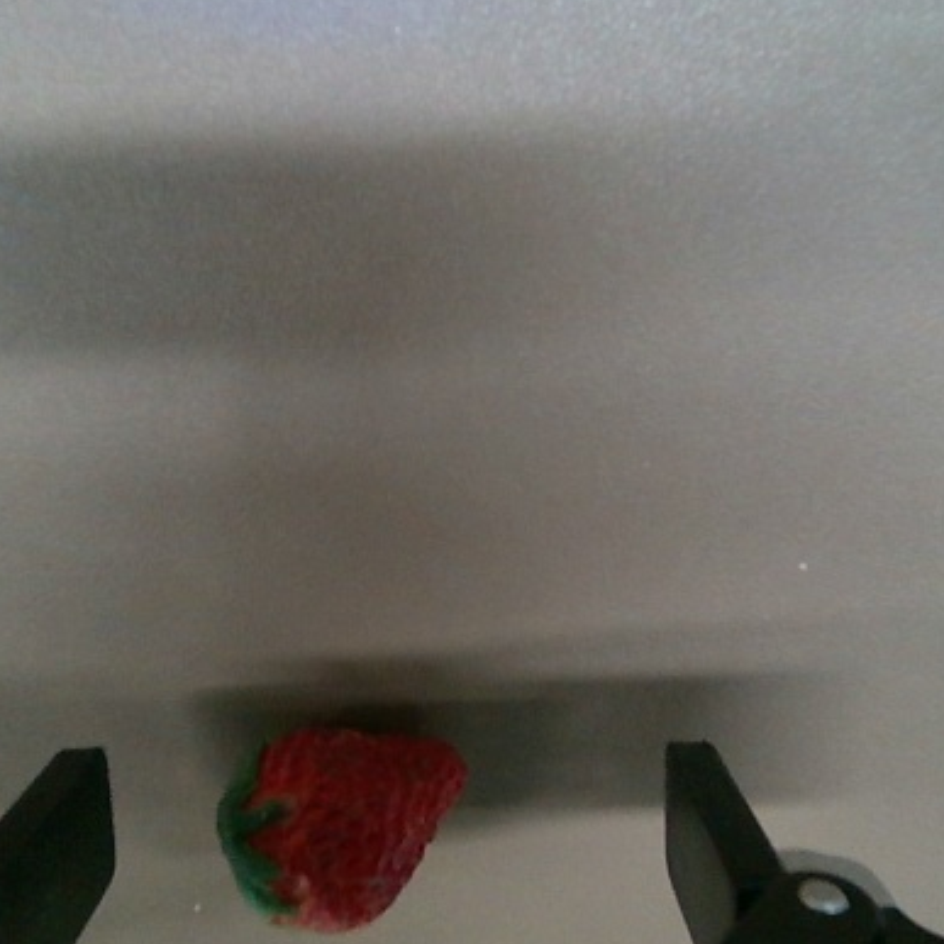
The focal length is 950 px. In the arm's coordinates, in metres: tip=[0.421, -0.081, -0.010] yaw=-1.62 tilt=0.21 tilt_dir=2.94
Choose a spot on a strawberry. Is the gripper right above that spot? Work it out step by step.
Strawberry: at (330, 818)
Spot straight below the gripper: (390, 764)
Offset right in the image ≈ -0.008 m
Offset up in the image ≈ 0.004 m
Image right, in the arm's axes = (cos(yaw), sin(yaw)) = (cos(-1.62), sin(-1.62)) = (-0.049, -0.999)
Image up, in the arm's axes = (-sin(yaw), cos(yaw)) = (0.999, -0.049)
Move = offset right × image right + offset up × image up = -0.008 × (-0.049, -0.999) + 0.004 × (0.999, -0.049) = (0.004, 0.008) m
Target = tip + move = (0.421, -0.081) + (0.004, 0.008) = (0.425, -0.073) m
Length of the move = √(0.004² + 0.008²) = 0.009 m
Lined up (within 0.02 m)? 0.009 < 0.02, so yes
